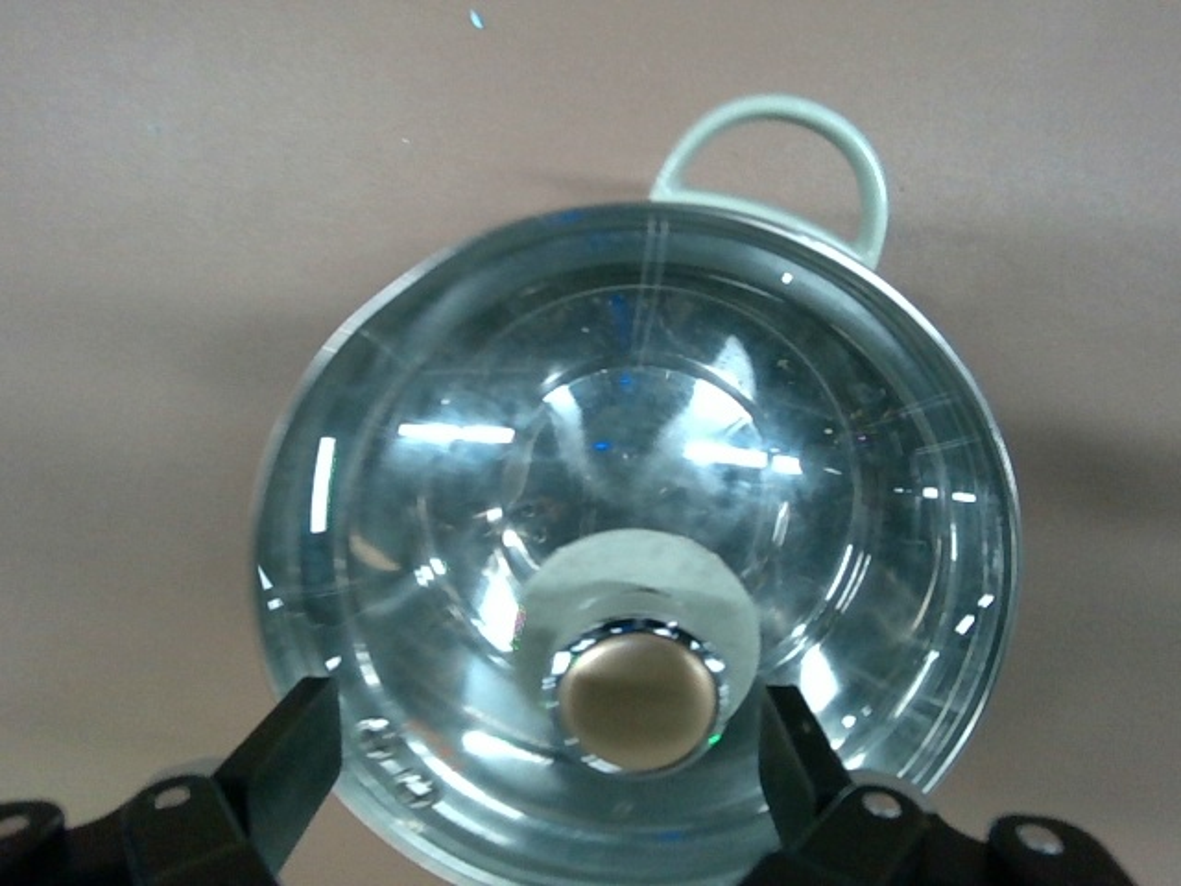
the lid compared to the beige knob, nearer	the beige knob
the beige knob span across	3.6 cm
